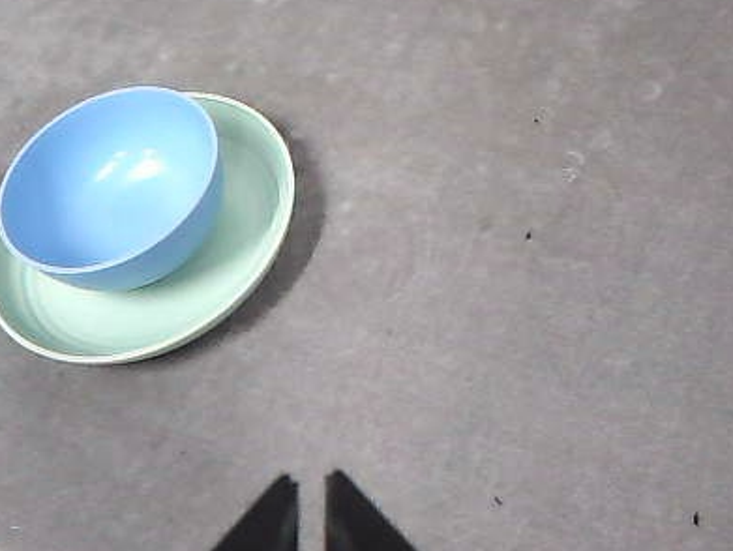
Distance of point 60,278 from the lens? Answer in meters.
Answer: About 0.448 m.
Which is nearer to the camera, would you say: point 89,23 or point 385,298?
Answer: Point 385,298.
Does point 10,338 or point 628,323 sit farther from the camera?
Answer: Point 10,338.
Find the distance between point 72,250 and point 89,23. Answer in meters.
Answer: About 0.248 m.
